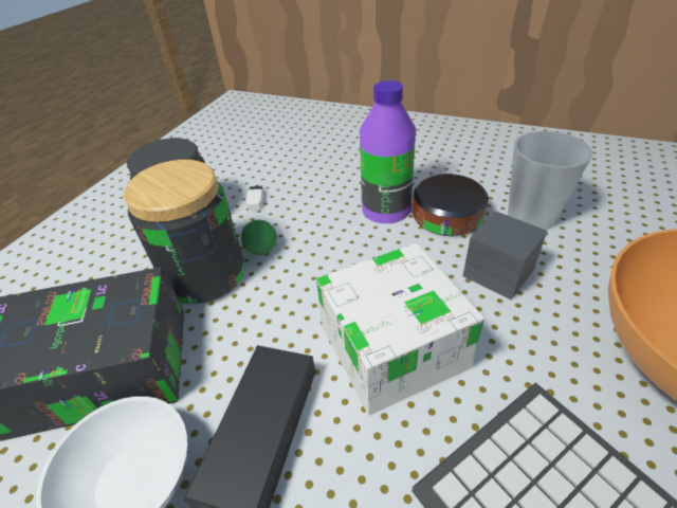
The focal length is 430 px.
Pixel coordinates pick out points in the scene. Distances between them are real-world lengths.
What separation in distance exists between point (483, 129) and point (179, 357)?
21.61 inches

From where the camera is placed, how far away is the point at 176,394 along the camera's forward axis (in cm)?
35.5

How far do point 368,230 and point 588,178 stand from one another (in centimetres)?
30.3

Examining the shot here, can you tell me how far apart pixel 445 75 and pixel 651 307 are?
451 mm

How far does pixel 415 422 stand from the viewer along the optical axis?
1.090 ft

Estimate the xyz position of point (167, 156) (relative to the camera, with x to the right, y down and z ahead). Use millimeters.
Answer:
(-189, -108, 471)

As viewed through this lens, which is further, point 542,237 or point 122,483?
point 542,237

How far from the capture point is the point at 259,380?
338 mm

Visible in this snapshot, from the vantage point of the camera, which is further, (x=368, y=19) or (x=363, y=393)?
(x=368, y=19)

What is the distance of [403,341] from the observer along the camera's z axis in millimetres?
306

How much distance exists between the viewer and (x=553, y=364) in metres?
0.361

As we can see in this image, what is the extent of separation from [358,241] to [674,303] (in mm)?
306

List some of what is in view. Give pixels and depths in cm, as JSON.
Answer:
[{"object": "box", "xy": [398, 325], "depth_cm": 31.6}, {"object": "plug", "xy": [255, 198], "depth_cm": 54.6}, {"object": "ball", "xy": [258, 237], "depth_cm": 45.8}, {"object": "bottle", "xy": [387, 157], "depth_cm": 45.1}]

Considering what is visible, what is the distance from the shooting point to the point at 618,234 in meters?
0.474

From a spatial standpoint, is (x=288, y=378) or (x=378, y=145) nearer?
(x=288, y=378)

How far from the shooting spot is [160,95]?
2.533m

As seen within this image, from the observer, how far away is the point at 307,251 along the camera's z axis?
48.6cm

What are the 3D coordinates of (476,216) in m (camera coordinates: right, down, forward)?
(0.153, -0.042, 0.472)
